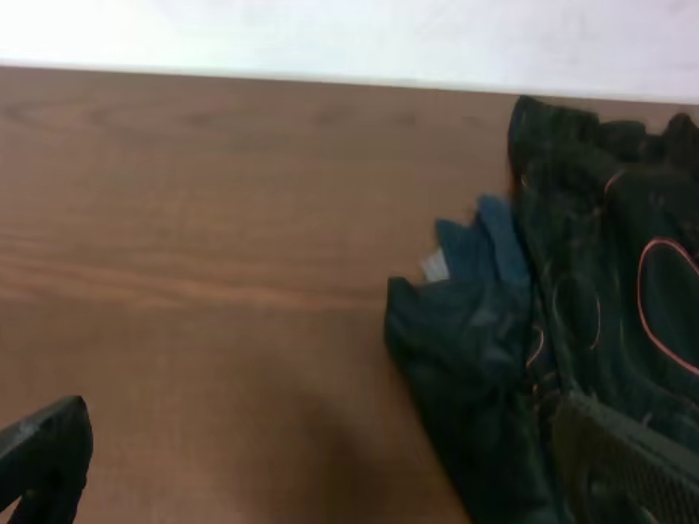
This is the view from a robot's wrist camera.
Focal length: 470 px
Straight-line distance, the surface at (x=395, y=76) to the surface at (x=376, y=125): 0.100 meters.
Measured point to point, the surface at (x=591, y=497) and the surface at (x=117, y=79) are 0.602 meters apart.
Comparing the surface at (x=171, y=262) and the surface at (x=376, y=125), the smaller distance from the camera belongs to the surface at (x=171, y=262).
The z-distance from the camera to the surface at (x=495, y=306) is 0.329 meters.
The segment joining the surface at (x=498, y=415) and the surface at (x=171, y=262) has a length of 0.246 meters.
